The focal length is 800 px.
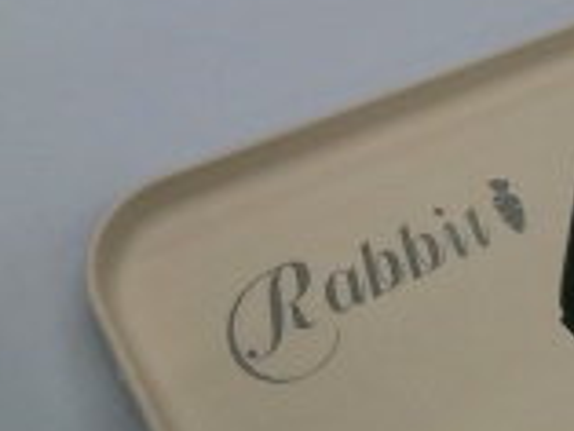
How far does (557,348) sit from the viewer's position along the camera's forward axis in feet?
0.719

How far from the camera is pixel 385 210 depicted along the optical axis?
244 millimetres

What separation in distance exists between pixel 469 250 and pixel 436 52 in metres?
0.090

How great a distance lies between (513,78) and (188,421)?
0.167 meters

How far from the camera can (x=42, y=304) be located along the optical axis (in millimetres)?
214

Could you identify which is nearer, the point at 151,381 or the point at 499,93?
the point at 151,381

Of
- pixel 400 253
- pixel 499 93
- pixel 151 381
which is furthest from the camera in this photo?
pixel 499 93

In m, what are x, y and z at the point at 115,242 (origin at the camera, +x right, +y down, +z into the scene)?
(-0.049, 0.008, 0.222)

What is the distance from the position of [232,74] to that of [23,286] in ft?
0.355

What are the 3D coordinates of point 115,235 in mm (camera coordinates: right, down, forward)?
(-49, 6, 222)

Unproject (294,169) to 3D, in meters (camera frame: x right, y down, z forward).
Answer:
(0.001, -0.015, 0.251)

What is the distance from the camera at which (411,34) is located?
302 mm

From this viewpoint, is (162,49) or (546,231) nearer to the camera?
(546,231)

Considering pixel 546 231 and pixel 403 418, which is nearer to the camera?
pixel 403 418

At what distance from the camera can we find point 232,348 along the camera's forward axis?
0.210m

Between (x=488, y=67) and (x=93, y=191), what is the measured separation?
0.141 metres

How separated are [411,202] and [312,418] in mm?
77

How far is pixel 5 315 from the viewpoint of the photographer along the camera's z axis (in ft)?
0.691

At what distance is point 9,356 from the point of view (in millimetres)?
203

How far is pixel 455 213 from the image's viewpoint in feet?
0.804

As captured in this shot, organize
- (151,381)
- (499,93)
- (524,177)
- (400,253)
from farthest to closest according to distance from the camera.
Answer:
1. (499,93)
2. (524,177)
3. (400,253)
4. (151,381)

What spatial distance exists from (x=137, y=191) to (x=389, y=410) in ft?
0.295

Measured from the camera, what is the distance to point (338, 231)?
9.34 inches
